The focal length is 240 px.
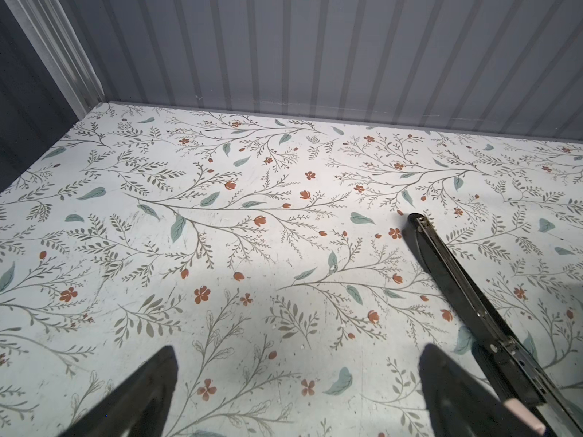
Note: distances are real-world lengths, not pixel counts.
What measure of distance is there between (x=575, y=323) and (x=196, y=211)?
1.436 feet

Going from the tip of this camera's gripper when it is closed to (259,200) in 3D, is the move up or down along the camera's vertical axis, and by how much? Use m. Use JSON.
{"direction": "up", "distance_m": 0.074}

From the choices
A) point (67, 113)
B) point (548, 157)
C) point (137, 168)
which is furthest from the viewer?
point (67, 113)

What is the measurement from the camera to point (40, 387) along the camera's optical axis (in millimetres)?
201

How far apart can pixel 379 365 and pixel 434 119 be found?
466 mm

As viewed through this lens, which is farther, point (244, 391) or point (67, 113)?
point (67, 113)

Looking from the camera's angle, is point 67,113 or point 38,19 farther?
point 67,113

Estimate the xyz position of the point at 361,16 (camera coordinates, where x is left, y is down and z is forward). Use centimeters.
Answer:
(-11.0, -29.6, 38.2)

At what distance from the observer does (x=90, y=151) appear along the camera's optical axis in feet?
1.24

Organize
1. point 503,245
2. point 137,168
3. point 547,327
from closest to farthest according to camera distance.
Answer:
point 547,327
point 503,245
point 137,168

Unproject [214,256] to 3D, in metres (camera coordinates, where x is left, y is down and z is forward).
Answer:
(0.087, 0.040, 0.280)

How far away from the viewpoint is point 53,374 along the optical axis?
0.21 meters

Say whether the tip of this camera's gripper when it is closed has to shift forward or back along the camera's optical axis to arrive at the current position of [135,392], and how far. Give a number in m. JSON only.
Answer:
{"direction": "back", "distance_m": 0.021}

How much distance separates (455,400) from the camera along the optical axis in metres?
0.07

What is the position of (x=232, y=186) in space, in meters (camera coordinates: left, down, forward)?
(0.082, -0.041, 0.347)

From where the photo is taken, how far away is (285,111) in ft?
1.65

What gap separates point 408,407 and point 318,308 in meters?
0.10

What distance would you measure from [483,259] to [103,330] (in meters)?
0.41

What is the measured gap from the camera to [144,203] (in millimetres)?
322

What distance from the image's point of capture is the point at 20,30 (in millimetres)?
384

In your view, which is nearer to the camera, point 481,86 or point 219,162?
point 219,162

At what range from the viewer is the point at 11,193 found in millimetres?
323

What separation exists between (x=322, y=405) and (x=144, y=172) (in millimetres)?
348

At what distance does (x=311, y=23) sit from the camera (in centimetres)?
39.3

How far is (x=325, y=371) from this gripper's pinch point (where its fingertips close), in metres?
0.14

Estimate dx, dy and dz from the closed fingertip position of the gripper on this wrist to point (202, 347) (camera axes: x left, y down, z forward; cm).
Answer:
(8.1, 5.8, 12.9)

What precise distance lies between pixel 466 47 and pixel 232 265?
491mm
